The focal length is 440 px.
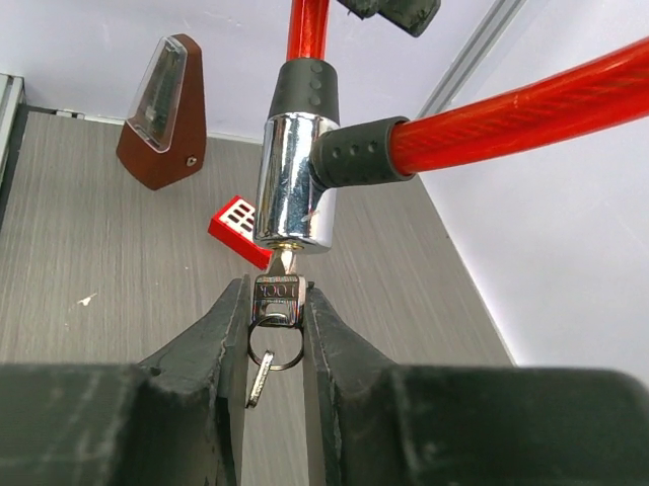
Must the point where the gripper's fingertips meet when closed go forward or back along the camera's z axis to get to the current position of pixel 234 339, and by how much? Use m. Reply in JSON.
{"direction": "back", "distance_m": 0.049}

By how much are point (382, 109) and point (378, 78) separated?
78 millimetres

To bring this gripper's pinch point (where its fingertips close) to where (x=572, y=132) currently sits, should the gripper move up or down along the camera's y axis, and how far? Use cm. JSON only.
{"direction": "up", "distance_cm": 3.9}

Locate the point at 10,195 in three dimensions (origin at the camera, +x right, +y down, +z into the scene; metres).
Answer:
(-0.396, -0.060, 0.517)

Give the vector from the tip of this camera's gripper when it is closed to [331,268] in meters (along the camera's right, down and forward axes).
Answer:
(0.025, 0.022, 0.516)

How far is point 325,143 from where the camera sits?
129 millimetres

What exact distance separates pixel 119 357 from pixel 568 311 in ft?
1.974

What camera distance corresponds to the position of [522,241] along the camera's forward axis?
72.3cm

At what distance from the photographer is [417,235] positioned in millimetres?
801

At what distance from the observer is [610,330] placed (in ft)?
1.976

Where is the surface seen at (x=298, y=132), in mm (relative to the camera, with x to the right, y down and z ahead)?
(-8, -34, 133)

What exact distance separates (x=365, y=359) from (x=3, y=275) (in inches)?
20.48

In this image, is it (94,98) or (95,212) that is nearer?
(95,212)

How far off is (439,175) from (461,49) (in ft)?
0.762

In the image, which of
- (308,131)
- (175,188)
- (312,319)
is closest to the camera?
(312,319)

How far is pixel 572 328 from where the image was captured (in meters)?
0.645

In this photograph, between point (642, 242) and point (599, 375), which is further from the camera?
point (642, 242)

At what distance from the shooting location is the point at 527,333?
2.309ft

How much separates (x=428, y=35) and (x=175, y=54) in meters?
0.463

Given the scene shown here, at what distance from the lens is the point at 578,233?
0.646 meters

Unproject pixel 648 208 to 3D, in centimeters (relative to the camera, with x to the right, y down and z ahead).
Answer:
(39.7, -4.3, 57.2)

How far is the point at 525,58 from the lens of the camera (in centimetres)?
73.4

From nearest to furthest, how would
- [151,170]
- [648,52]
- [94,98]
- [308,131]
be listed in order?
[648,52]
[308,131]
[151,170]
[94,98]

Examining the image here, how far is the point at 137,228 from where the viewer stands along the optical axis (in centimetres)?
56.6

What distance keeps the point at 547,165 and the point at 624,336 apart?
26.3 centimetres

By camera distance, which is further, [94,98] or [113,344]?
[94,98]

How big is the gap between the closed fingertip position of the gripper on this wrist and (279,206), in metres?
0.034
